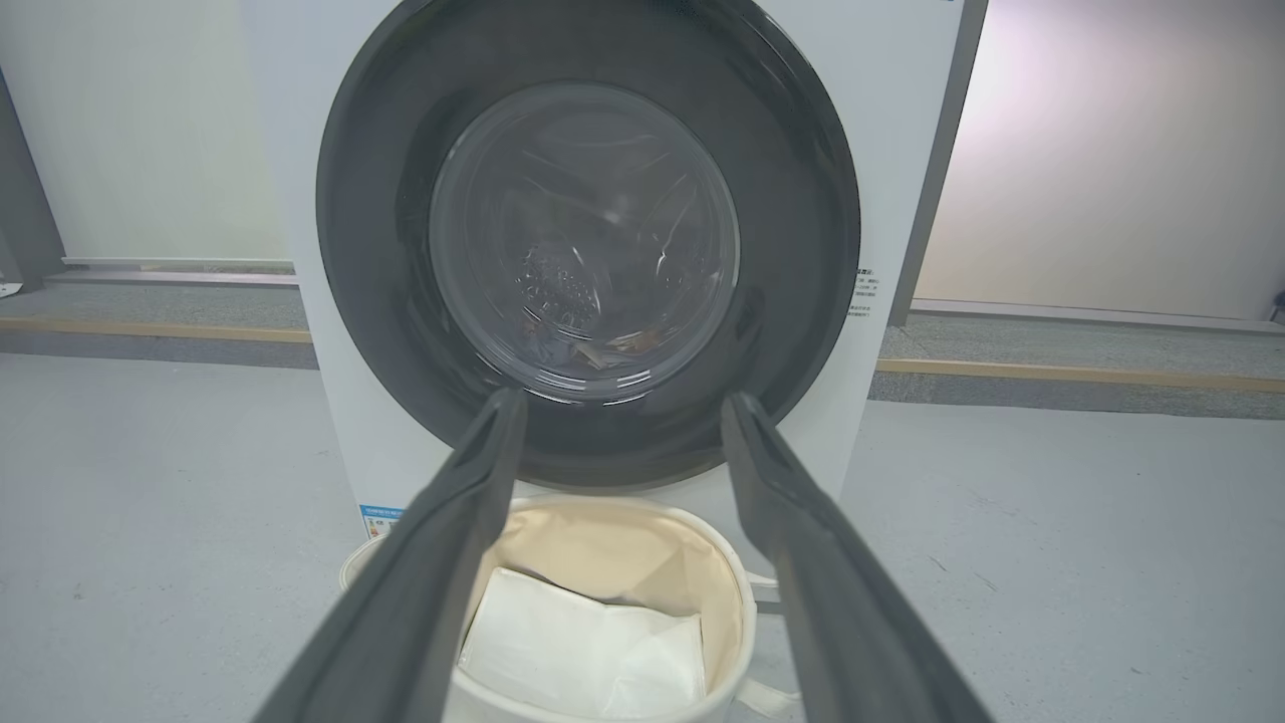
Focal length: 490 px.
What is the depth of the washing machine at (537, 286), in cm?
49.2
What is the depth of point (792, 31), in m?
0.39
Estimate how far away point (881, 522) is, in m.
0.85
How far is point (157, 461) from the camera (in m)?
0.93
